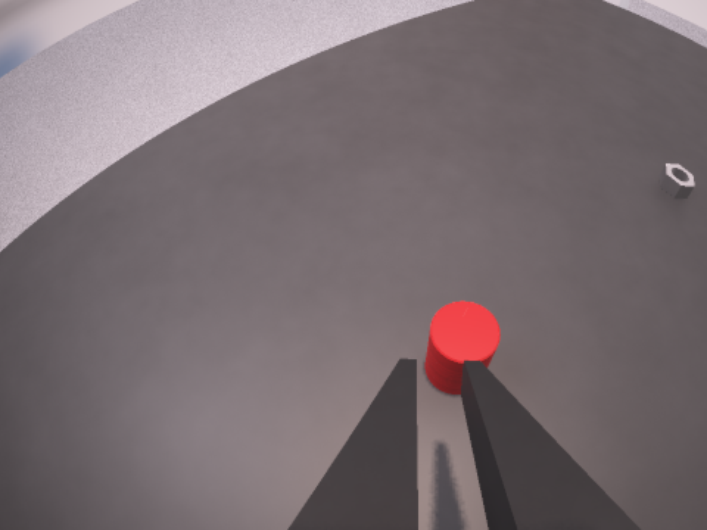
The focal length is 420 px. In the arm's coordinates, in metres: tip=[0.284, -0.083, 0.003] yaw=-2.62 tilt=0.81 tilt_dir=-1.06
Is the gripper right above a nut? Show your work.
Nut: at (673, 184)
Going straight down, the gripper lands at: (423, 442)
Offset right in the image ≈ 0.235 m
Offset up in the image ≈ 0.221 m
Image right, in the arm's axes = (cos(yaw), sin(yaw)) = (cos(-2.62), sin(-2.62)) = (-0.867, -0.498)
Image up, in the arm's axes = (-sin(yaw), cos(yaw)) = (0.498, -0.867)
Move = offset right * image right + offset up * image up = 0.235 * (-0.867, -0.498) + 0.221 * (0.498, -0.867) = (-0.094, -0.309) m
Target = tip + move = (0.284, -0.083) + (-0.094, -0.309) = (0.190, -0.392) m
Distance to move = sqrt((-0.094)^2 + (-0.309)^2) = 0.323 m
Lined up (within 0.02 m)? 0.323 >= 0.02, so no
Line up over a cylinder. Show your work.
Cylinder: at (458, 343)
Going straight down, the gripper lands at: (423, 442)
Offset right in the image ≈ 0.014 m
Offset up in the image ≈ 0.039 m
Image right, in the arm's axes = (cos(yaw), sin(yaw)) = (cos(-2.62), sin(-2.62)) = (-0.867, -0.498)
Image up, in the arm's axes = (-sin(yaw), cos(yaw)) = (0.498, -0.867)
Move = offset right * image right + offset up * image up = 0.014 * (-0.867, -0.498) + 0.039 * (0.498, -0.867) = (0.007, -0.041) m
Target = tip + move = (0.284, -0.083) + (0.007, -0.041) = (0.291, -0.124) m
Distance to move = sqrt(0.007^2 + (-0.041)^2) = 0.042 m
Lined up already (within 0.02 m)? 0.042 >= 0.02, so no
